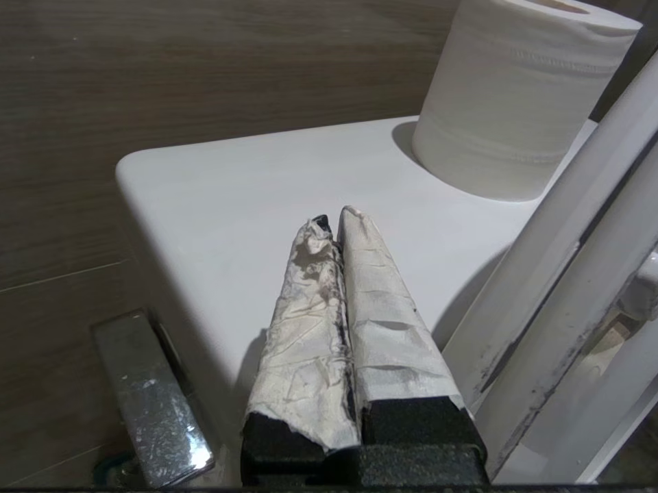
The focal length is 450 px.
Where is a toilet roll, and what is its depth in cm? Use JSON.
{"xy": [533, 53], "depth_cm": 23.5}
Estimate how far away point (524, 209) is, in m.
0.28
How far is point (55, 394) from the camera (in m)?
0.47
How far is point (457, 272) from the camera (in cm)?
21.9
